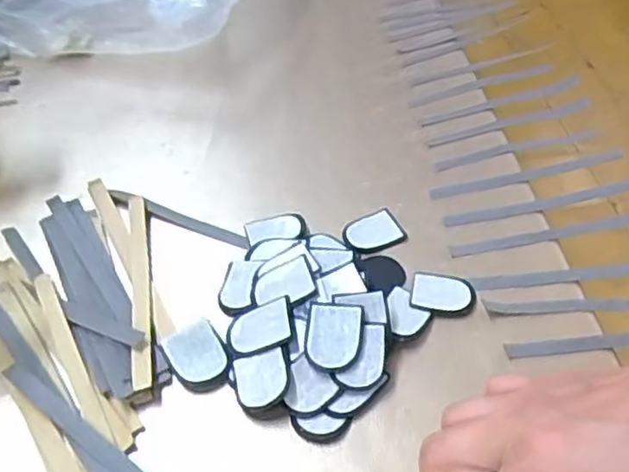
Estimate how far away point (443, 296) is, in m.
0.34
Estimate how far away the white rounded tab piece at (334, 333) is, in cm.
31.1
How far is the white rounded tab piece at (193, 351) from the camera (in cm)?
31.2
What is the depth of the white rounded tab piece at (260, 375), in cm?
30.2
